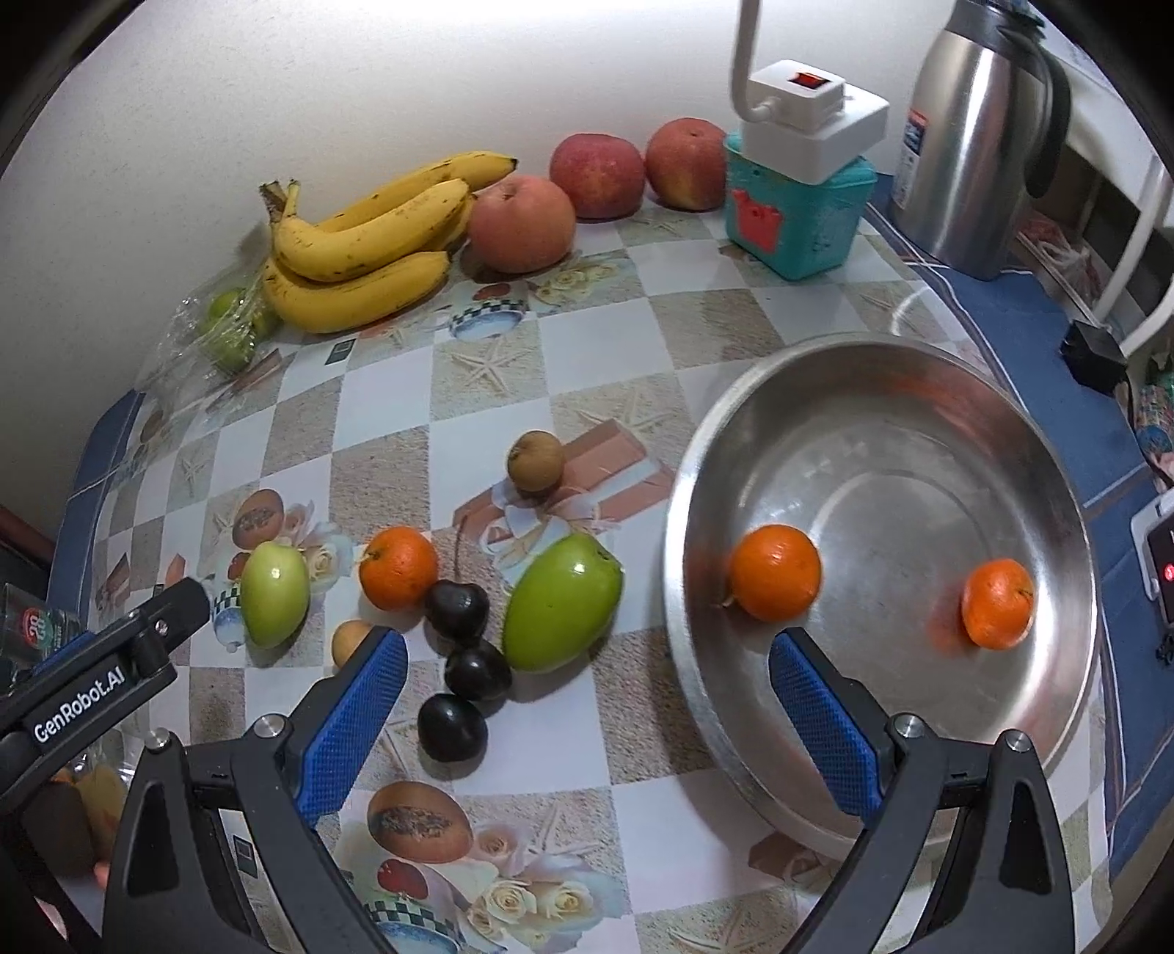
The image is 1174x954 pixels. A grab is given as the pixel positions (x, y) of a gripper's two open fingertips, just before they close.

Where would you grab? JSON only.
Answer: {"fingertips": [[435, 656], [616, 545]]}

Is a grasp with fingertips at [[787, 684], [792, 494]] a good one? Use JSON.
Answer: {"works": true}

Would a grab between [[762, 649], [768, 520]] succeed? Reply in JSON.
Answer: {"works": true}

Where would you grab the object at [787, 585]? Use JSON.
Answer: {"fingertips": [[759, 520], [776, 646]]}

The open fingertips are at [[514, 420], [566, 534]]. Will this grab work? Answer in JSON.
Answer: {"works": true}

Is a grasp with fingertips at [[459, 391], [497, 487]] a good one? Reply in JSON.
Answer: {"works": false, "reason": "misses"}

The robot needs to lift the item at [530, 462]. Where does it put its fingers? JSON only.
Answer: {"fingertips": [[493, 495], [588, 449]]}

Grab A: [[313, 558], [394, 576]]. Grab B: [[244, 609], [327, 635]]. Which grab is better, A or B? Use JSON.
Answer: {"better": "B", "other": "finger_hits_object"}

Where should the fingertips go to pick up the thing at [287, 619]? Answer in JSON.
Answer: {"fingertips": [[263, 668], [299, 528]]}

